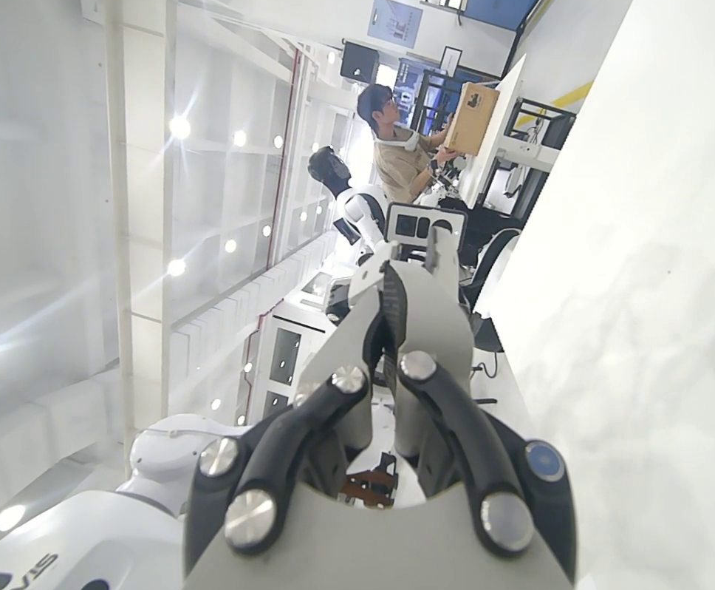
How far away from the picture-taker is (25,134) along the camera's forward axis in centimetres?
294.3

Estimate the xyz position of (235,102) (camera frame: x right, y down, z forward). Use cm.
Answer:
(-140.5, -231.8, 415.2)

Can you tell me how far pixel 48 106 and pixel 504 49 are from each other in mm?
4536

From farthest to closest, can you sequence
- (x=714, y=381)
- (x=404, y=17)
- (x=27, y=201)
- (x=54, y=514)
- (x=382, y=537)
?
(x=404, y=17), (x=27, y=201), (x=54, y=514), (x=714, y=381), (x=382, y=537)

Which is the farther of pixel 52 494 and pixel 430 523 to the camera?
pixel 52 494

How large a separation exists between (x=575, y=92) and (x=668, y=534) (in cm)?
259.1

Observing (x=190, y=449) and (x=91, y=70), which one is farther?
(x=91, y=70)

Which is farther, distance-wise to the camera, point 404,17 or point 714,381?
point 404,17

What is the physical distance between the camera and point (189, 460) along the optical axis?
1.679 ft

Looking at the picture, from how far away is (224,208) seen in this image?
4494 millimetres

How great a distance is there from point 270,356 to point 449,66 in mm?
4879

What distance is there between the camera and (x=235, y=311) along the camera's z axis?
487.8 cm

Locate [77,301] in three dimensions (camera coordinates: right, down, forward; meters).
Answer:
(-2.641, 0.048, 3.673)

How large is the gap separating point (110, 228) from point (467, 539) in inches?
174.17

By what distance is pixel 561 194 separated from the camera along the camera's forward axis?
0.40 meters

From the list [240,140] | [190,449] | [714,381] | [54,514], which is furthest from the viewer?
[240,140]

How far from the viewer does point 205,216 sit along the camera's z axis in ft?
14.02

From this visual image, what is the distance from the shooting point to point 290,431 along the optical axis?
0.249 feet

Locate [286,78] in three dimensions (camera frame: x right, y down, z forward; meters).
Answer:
(-0.917, -2.935, 4.563)

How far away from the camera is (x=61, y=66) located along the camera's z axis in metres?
2.99

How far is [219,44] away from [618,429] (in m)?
4.78

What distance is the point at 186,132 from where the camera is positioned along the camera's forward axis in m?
3.76

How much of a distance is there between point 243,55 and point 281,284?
9.892 feet
